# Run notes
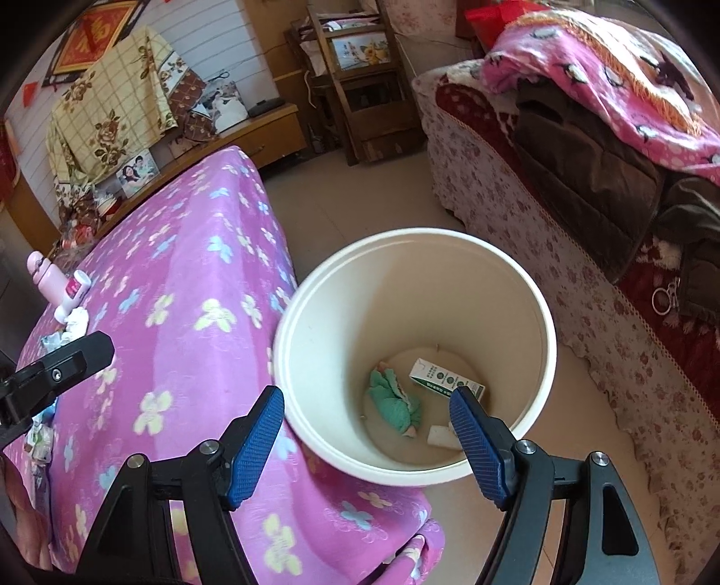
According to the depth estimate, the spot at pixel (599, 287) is 32.5 cm from the camera.
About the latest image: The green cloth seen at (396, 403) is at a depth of 42.0 cm.
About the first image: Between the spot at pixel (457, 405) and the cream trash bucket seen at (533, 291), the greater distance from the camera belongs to the cream trash bucket seen at (533, 291).
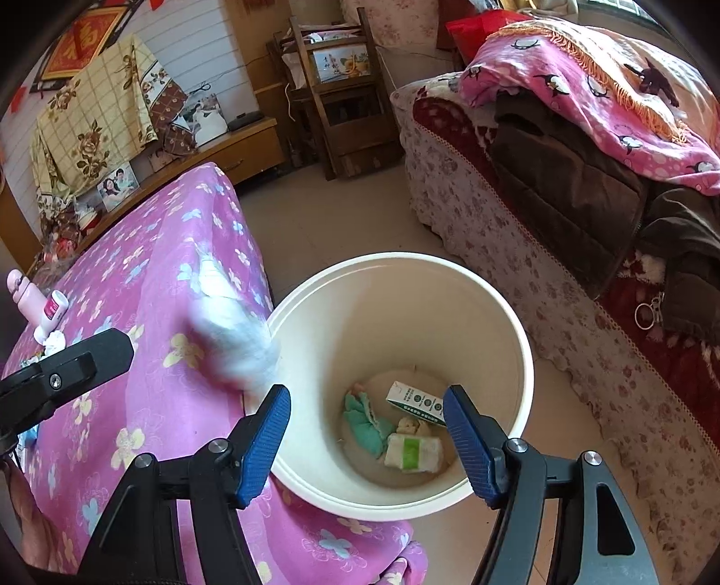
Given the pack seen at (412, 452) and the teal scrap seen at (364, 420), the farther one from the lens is the teal scrap.
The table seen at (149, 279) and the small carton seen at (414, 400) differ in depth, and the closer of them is the table.
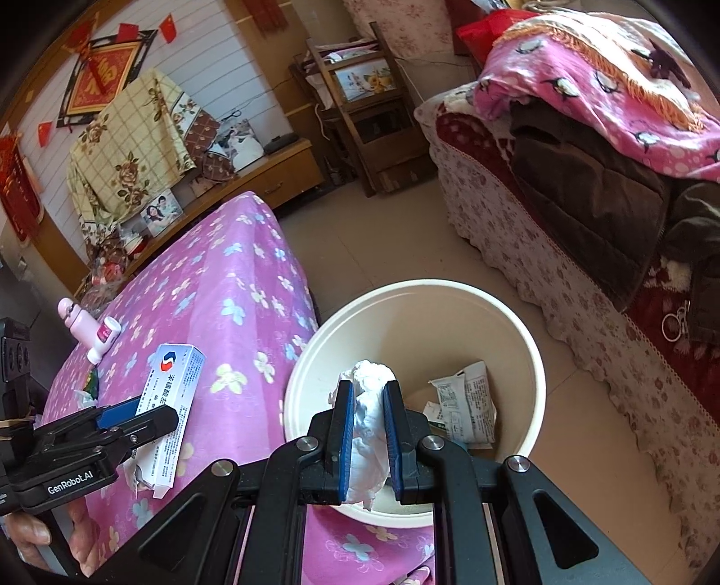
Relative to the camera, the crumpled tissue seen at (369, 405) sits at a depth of 11.4 cm.
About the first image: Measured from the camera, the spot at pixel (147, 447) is 13.0 cm away.
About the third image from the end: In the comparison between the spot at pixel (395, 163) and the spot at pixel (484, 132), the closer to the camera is the spot at pixel (484, 132).
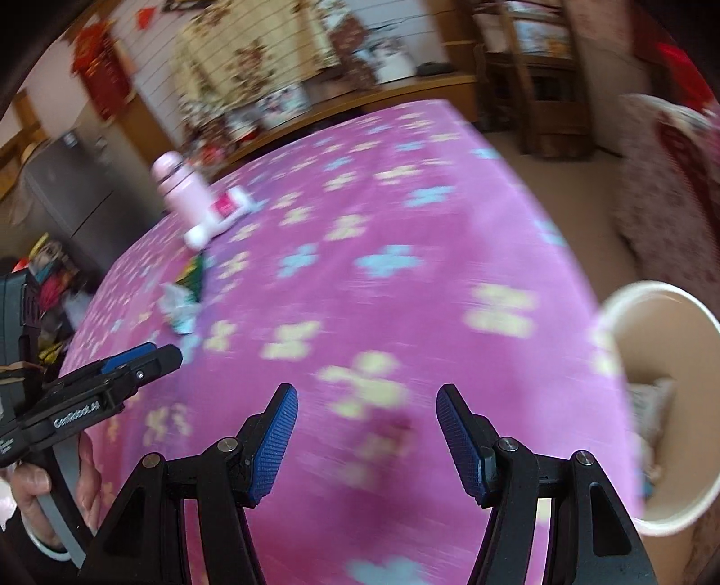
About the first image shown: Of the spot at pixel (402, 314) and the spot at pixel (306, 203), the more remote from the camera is the spot at pixel (306, 203).
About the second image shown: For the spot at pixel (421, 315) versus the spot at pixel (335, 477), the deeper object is the spot at pixel (421, 315).
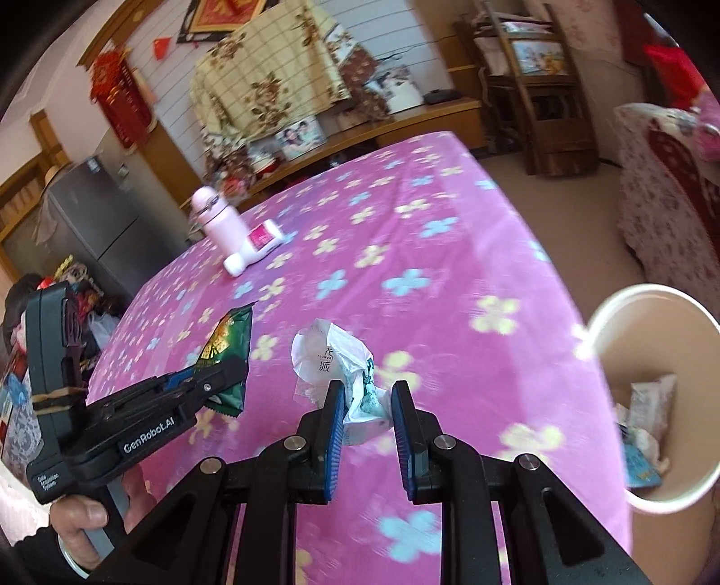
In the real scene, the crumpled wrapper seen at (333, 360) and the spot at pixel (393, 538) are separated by 11.7 cm, point to point.
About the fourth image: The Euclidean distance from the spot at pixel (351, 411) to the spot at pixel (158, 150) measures 220.1 cm.
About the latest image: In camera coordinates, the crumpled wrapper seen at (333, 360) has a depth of 12.3 cm.
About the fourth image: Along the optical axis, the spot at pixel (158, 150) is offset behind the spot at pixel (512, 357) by 113.3 cm.
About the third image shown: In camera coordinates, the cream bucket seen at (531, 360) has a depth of 21.5 cm.
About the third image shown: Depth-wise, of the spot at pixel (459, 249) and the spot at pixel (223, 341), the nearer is the spot at pixel (223, 341).
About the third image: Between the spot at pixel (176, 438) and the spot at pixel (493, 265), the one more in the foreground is the spot at pixel (176, 438).
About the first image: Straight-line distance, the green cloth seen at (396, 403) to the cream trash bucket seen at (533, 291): 27.3 cm.
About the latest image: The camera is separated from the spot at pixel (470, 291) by 22.3 cm.
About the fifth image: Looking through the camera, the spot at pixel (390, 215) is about 36.3 cm away.
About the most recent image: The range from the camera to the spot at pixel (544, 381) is 14.9 cm.
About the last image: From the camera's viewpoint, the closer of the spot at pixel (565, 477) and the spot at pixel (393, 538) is the spot at pixel (565, 477).
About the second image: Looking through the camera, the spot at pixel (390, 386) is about 44.4 cm away.
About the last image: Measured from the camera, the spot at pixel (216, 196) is 40.3 cm away.
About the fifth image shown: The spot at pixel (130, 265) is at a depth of 138.7 cm.
